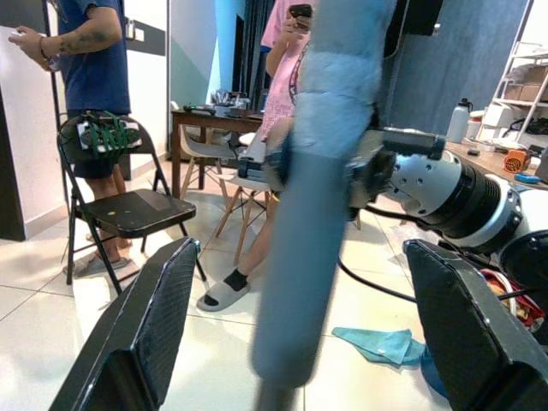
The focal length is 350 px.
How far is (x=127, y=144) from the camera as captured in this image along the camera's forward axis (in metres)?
1.269

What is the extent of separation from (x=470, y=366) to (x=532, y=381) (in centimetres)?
1.1

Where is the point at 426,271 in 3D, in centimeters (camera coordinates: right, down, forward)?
(4.2, 2.0, 9.6)

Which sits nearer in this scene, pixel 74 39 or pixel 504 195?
pixel 504 195

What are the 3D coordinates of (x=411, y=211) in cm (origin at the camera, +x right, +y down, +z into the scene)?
(11.4, 0.9, 29.5)

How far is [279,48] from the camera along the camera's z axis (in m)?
1.091

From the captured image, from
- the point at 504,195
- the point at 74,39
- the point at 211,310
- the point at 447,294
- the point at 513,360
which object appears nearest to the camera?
the point at 513,360

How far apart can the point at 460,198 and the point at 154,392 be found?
267 mm

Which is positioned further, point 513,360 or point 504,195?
point 504,195

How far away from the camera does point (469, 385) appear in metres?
0.074

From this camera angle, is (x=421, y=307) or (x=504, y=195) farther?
(x=504, y=195)

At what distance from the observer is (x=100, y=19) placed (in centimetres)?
107.1

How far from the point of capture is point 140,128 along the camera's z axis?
134.1 cm

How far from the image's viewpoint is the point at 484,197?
0.275 m

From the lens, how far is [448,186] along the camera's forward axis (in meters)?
0.271

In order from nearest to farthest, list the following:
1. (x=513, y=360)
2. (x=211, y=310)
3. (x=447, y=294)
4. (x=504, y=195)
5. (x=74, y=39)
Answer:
(x=513, y=360) → (x=447, y=294) → (x=504, y=195) → (x=74, y=39) → (x=211, y=310)

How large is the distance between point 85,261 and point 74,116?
564 millimetres

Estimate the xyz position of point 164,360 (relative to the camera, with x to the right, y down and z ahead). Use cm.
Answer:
(-2.6, 3.7, 7.9)

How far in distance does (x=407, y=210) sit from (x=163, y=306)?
25.7 centimetres

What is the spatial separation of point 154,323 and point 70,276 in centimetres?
139.8

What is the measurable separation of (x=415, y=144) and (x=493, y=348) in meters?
0.118

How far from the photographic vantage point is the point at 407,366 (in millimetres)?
1161

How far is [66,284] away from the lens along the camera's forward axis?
129.6 centimetres
